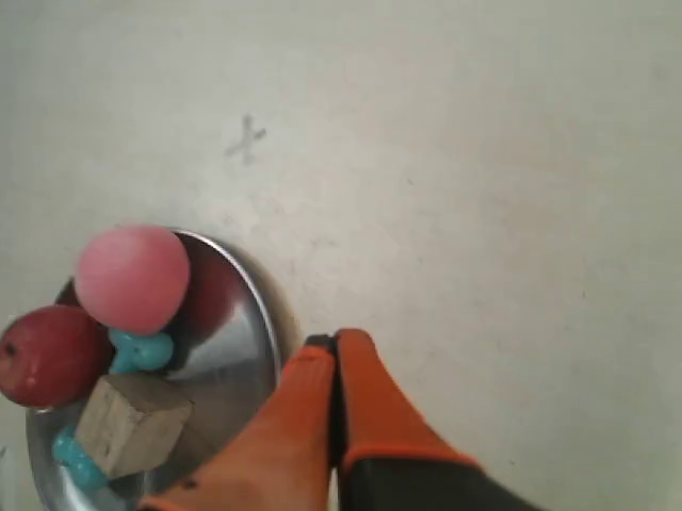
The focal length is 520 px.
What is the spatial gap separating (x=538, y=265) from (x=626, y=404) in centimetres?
8.2

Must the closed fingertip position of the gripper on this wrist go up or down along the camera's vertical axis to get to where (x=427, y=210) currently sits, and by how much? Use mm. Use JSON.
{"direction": "up", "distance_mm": 47}

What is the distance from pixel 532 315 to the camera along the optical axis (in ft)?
0.979

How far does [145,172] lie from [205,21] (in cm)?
14.8

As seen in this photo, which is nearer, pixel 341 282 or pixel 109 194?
pixel 341 282

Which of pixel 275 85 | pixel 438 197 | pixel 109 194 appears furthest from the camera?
pixel 109 194

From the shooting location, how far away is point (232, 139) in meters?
0.437

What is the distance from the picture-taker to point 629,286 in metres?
0.279

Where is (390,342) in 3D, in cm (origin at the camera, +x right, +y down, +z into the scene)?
(3.2, 6.9, 33.4)

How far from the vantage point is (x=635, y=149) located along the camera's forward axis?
29.3 centimetres

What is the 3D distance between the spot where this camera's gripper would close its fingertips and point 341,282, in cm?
24.0

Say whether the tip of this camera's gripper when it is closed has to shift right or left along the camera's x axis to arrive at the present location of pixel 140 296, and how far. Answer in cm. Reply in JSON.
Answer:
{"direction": "left", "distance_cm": 13.7}

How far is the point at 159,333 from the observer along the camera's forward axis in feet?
1.315

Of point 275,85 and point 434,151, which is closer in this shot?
point 434,151

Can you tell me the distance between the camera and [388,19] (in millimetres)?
391

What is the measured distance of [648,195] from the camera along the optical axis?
28.4cm

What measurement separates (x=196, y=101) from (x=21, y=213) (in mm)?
247

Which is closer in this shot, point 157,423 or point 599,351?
point 599,351

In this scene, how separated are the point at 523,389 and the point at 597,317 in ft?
0.182

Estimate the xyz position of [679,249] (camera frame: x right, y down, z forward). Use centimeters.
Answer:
(17.4, 0.8, 27.2)

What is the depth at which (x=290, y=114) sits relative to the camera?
41.3 cm

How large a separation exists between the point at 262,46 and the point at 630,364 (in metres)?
0.354

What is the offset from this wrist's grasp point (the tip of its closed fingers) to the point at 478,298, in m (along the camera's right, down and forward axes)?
(0.084, 0.007, 0.194)

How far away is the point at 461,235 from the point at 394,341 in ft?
0.259

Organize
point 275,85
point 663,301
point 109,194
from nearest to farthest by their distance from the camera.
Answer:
point 663,301 < point 275,85 < point 109,194

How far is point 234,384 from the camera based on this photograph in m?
0.380

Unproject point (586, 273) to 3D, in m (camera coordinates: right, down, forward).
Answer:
(0.135, 0.022, 0.290)
